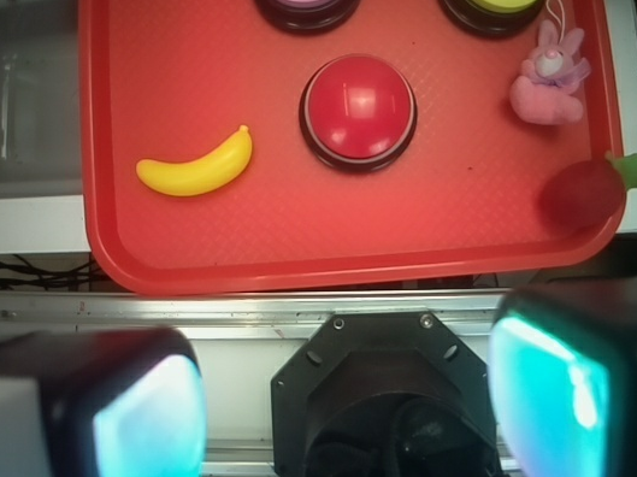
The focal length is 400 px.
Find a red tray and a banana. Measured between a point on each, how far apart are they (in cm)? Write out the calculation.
Red tray: at (118, 263), depth ≈ 28.8 cm
Banana: at (198, 166), depth ≈ 27.8 cm
Gap across the image ≈ 9.6 cm
Depth gap = 28.8 - 27.8 = 1.0 cm
Straight-line distance = √(gap across the image² + depth gap²) = √(9.6² + 1.0²) = 9.7 cm
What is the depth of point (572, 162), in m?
0.305
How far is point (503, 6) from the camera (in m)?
0.277
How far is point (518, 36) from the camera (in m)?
0.306
